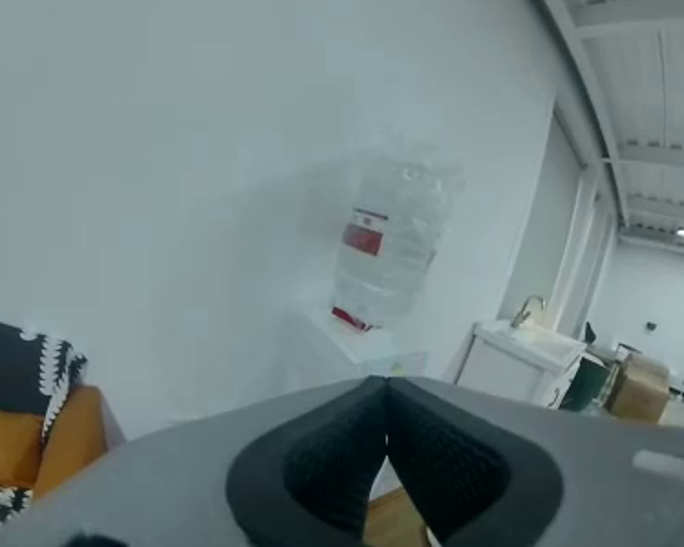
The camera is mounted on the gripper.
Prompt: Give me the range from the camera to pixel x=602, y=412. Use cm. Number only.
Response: 220.3

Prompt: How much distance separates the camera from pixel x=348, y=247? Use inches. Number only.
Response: 27.8

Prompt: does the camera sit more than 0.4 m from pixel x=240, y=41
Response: Yes

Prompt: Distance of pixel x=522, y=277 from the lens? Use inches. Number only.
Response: 75.5

